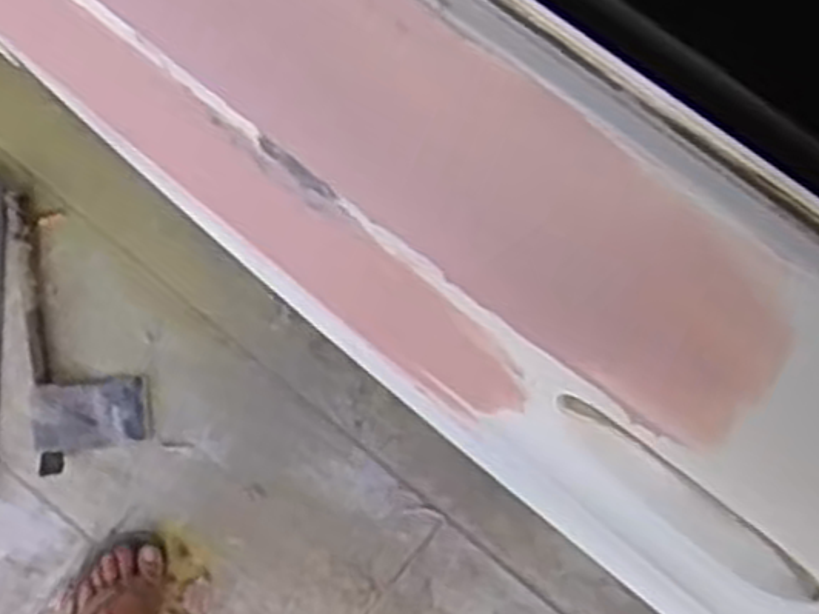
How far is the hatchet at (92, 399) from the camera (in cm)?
140.4
